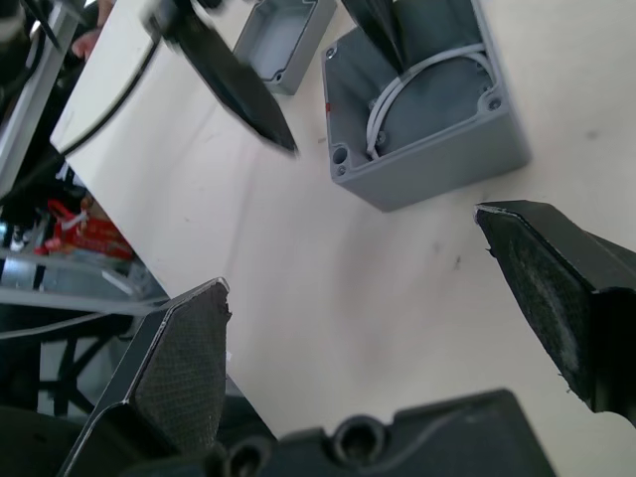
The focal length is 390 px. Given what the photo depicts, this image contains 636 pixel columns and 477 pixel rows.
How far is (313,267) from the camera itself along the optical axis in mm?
199

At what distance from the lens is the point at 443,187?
0.174m

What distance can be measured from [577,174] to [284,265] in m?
0.139

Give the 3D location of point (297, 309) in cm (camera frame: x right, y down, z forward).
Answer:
(-1.2, 3.7, 19.5)

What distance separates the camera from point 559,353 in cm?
7.5

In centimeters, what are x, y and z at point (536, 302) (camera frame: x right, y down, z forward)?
(4.5, 1.4, 8.1)

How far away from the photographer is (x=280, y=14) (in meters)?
0.294

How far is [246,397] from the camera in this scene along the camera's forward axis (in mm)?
189

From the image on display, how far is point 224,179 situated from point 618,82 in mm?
217

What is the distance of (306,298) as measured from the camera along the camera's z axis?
195 millimetres

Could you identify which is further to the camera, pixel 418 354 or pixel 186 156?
pixel 186 156

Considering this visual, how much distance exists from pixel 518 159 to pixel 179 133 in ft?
0.835

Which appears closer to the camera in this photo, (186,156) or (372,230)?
(372,230)

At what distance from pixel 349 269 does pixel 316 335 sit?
0.114ft

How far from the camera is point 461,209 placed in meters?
0.173

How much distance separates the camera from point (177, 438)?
0.069 meters

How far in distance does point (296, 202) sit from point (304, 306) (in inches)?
2.44

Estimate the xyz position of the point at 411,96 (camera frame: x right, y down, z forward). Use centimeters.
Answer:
(4.6, -7.1, 20.0)

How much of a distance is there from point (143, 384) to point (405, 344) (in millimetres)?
119

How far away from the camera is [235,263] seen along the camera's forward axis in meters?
0.231
